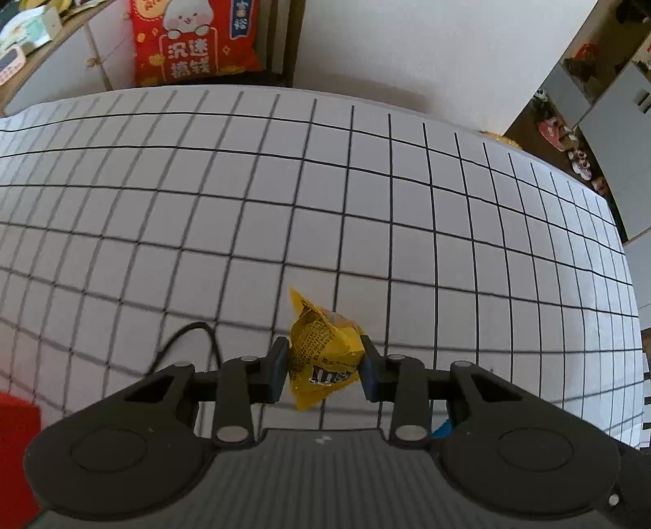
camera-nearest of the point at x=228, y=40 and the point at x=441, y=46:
the point at x=228, y=40
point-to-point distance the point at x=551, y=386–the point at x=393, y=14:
90cm
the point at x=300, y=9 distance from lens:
55cm
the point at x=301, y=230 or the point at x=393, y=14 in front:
the point at x=301, y=230
